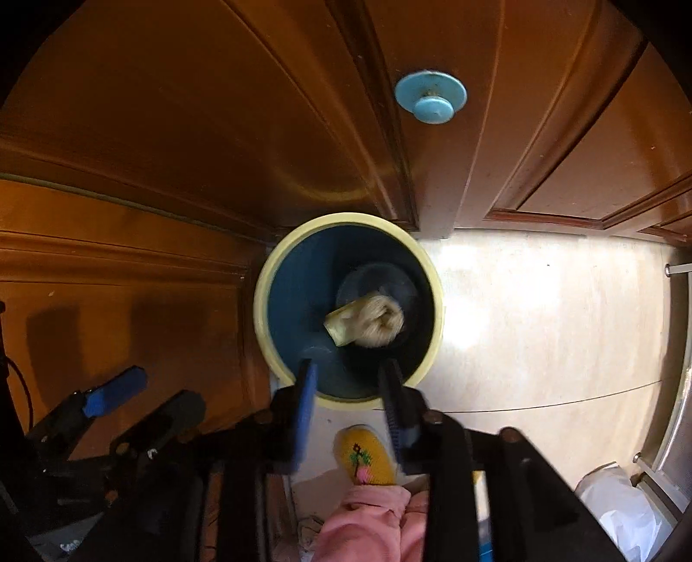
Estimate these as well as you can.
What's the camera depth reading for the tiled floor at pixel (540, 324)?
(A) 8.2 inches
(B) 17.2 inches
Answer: B
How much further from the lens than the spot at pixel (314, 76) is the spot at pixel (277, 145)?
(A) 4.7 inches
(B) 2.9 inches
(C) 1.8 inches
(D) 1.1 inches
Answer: B
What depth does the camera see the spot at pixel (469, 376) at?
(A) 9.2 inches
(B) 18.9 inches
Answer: B
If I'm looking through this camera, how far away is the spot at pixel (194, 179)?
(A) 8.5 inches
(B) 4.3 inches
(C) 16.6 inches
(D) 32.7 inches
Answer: A
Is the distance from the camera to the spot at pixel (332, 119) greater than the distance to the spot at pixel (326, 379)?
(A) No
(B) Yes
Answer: A
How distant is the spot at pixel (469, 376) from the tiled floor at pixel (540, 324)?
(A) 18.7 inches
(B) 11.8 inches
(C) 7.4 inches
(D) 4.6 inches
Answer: C
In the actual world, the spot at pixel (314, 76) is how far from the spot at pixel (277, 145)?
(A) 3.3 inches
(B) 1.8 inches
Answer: A
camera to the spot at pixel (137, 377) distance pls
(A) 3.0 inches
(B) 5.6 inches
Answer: B
